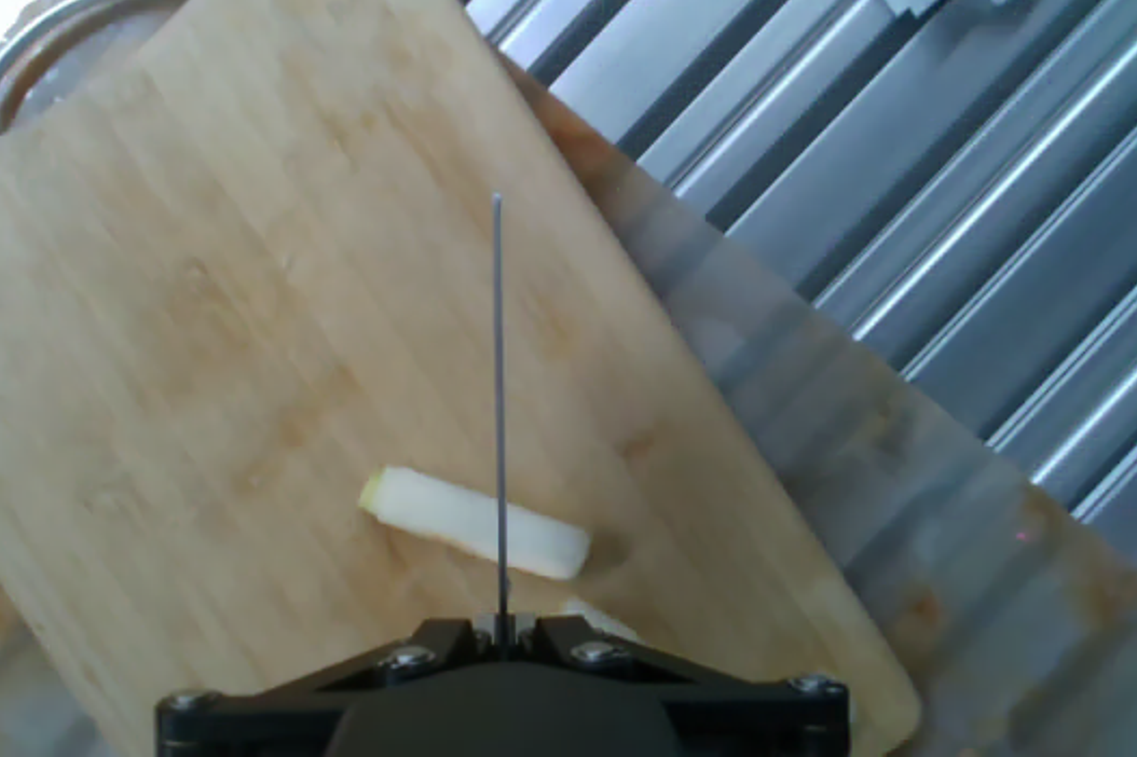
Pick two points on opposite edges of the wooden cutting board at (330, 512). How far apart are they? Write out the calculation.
Real size: about 23.3 cm
Edges: (71, 687), (652, 298)
Size in pixels = sqrt((652 - 71)^2 + (687 - 298)^2) = 699 px
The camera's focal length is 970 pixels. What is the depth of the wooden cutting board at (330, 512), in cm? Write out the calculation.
Depth = focal length * real size / size in pixels = 970 * 23.3 / 699 = 32.3 cm
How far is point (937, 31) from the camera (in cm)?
33.6
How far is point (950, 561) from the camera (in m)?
0.342
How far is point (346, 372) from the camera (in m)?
0.323
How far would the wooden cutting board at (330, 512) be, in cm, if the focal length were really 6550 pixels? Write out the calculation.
Depth = focal length * real size / size in pixels = 6550 * 23.3 / 699 = 218.3 cm
